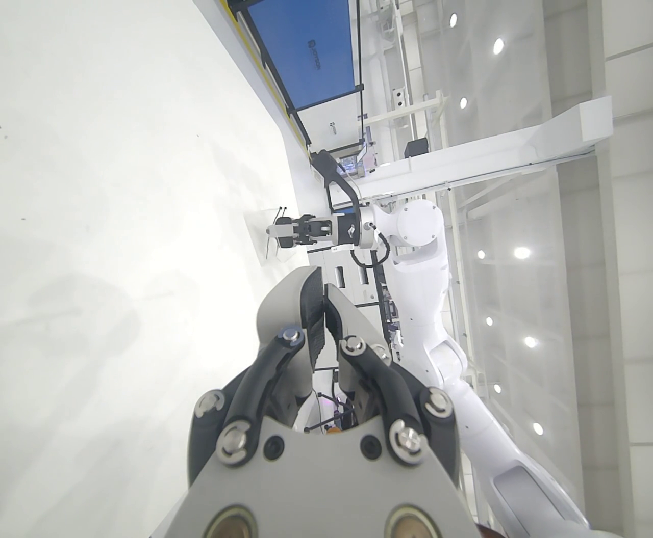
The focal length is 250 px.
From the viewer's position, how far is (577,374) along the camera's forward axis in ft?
9.222

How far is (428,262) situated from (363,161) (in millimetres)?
3714

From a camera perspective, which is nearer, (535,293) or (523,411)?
(535,293)

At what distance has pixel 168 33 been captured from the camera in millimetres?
259

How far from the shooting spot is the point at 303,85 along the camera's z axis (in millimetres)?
2294

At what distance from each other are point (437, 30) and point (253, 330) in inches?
234.70

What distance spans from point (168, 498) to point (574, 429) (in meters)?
4.769

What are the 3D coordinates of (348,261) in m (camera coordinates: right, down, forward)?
(0.132, -0.106, 1.127)

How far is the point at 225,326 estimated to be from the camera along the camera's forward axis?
0.298 meters

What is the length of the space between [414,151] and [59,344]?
3.915m

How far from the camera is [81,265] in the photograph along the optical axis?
0.505ft

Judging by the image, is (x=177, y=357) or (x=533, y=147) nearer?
(x=177, y=357)

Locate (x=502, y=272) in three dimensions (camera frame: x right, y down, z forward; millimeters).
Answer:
(2955, -188, 3756)

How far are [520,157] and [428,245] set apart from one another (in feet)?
10.715

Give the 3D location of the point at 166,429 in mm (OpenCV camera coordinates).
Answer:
(-133, 125, 196)

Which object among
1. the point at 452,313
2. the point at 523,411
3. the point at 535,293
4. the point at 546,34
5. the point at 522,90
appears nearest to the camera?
the point at 546,34

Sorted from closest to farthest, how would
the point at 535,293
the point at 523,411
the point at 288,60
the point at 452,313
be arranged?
the point at 288,60 → the point at 535,293 → the point at 523,411 → the point at 452,313

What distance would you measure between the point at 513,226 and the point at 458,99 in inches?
90.60

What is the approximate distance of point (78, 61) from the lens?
0.533ft

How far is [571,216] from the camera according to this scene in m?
2.601

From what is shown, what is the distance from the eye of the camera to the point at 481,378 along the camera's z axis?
184.39 inches

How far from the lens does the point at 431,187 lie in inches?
118.61

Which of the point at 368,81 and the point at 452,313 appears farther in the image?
the point at 452,313
